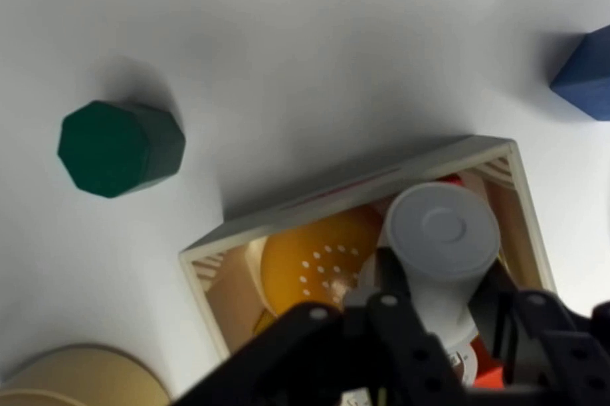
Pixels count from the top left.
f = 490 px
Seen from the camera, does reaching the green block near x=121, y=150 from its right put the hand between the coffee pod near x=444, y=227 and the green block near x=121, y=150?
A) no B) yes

B

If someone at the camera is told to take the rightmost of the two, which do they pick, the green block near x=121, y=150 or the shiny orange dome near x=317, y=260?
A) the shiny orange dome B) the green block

A

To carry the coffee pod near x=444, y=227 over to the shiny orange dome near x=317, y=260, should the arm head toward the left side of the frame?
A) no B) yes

B

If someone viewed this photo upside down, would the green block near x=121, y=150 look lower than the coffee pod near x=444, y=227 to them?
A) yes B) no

A

